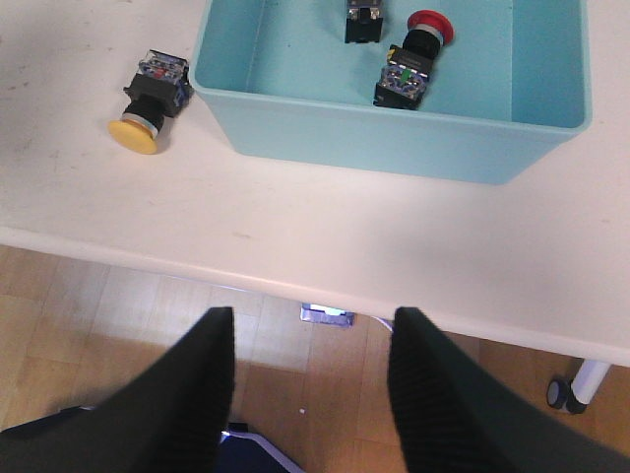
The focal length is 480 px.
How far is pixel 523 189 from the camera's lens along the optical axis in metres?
0.373

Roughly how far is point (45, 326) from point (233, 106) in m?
1.005

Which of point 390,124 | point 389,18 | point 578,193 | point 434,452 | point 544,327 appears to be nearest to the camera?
point 434,452

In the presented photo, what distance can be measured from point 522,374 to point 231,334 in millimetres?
1169

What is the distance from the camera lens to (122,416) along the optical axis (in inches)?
2.70

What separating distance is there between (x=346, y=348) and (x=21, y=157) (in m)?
0.871

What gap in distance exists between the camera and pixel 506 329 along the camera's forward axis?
34.2 centimetres

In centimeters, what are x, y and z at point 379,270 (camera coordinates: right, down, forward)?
(4.9, 3.3, 35.6)

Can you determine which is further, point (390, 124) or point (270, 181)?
point (270, 181)

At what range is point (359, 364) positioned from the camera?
111.5 cm

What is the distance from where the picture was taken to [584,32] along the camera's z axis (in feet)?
0.965

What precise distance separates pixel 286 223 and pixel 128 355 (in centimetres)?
85.8

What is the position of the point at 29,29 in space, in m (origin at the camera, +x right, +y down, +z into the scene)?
(-0.246, -0.170, 0.425)

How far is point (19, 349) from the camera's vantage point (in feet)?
3.529

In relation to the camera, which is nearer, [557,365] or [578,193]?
[578,193]

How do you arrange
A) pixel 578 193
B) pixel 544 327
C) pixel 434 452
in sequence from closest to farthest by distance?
pixel 434 452 < pixel 544 327 < pixel 578 193

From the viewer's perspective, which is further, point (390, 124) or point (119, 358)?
point (119, 358)

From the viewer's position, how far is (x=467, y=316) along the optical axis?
0.344 meters

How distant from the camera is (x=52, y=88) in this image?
40.6 cm

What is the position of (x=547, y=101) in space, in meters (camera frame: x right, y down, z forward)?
(0.158, -0.082, 0.327)

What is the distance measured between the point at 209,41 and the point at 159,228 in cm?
14.1

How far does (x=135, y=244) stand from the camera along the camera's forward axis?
14.32 inches

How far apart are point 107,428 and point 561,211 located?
1.222 ft
